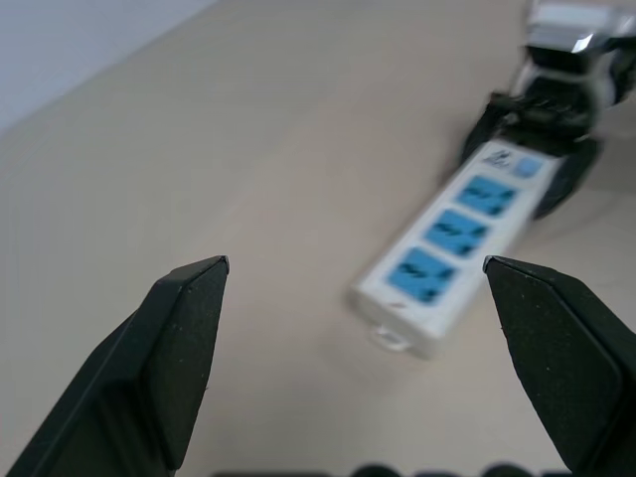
From the camera, how far is the strip at (x=447, y=234)?
Options: 26.2 centimetres | 5.9 centimetres | 12.5 centimetres

26.2 centimetres

Is the spot at pixel (x=201, y=323) in excess of 4 centimetres from the lens?
Options: Yes | No

Yes

Quick check: how far is the spot at pixel (x=604, y=15) from the strip at (x=447, y=234)?
Options: 26.9 centimetres | 16.2 centimetres | 44.6 centimetres

16.2 centimetres

The spot at pixel (x=216, y=274) to the spot at pixel (x=10, y=117), how far?
Options: 57.5 centimetres | 27.6 centimetres

57.5 centimetres

In terms of distance from the camera, does the spot at pixel (x=386, y=178) exceed the spot at pixel (x=10, y=117)?
Options: Yes | No

No

Pick the nearer of the spot at pixel (x=546, y=174) and the spot at pixel (x=169, y=436).
Options: the spot at pixel (x=169, y=436) | the spot at pixel (x=546, y=174)

the spot at pixel (x=169, y=436)

Which is the far one, the spot at pixel (x=604, y=15) or the spot at pixel (x=216, y=274)?
Options: the spot at pixel (x=216, y=274) | the spot at pixel (x=604, y=15)

the spot at pixel (x=604, y=15)

